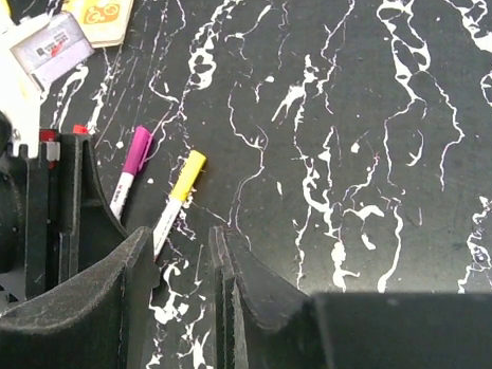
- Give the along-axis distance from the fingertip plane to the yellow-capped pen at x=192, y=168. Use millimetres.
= 127
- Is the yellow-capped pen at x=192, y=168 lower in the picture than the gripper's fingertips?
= no
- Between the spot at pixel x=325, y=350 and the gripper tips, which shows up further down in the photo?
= the spot at pixel x=325, y=350
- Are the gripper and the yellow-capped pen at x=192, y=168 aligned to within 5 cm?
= no
